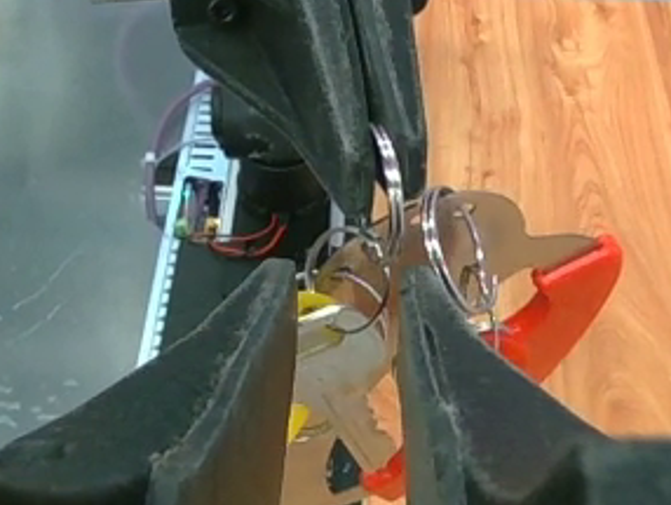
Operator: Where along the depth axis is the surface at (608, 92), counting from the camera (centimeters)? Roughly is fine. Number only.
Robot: 75
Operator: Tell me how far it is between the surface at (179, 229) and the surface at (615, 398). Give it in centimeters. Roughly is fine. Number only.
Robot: 32
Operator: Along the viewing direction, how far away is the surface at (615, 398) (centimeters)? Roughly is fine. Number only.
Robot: 59
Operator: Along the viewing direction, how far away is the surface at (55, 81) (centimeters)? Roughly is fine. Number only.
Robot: 76
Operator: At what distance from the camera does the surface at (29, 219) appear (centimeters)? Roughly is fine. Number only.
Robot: 68
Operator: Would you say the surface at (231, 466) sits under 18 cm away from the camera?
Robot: Yes
